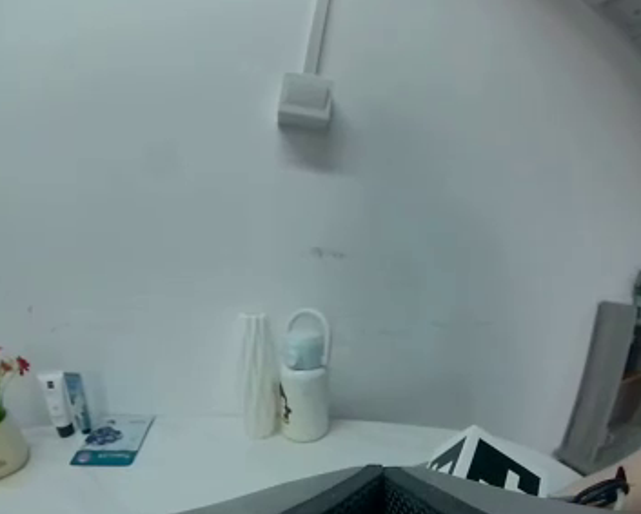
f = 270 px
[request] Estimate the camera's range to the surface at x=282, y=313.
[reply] 50.7cm
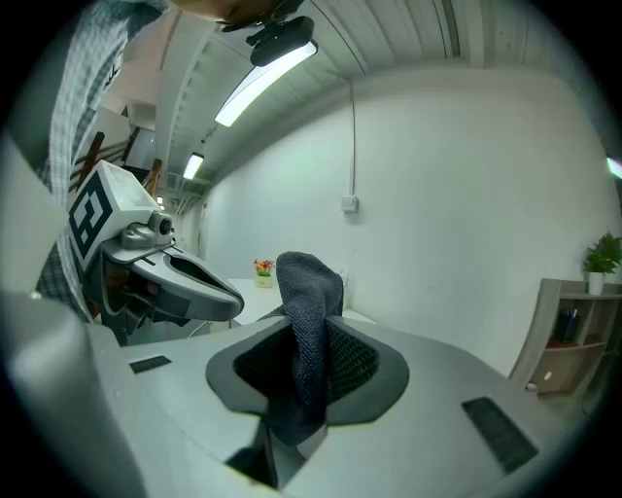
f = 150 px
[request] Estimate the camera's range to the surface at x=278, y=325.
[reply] 8.3cm
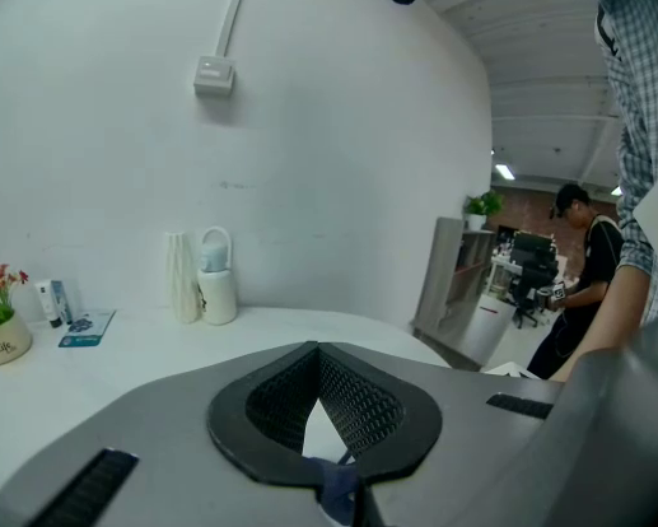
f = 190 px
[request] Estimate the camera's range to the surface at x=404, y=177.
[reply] 72.2cm
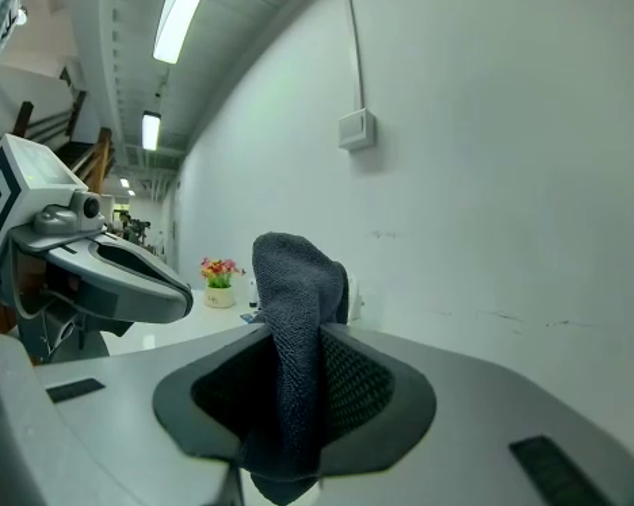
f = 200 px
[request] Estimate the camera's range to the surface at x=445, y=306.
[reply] 38.0cm
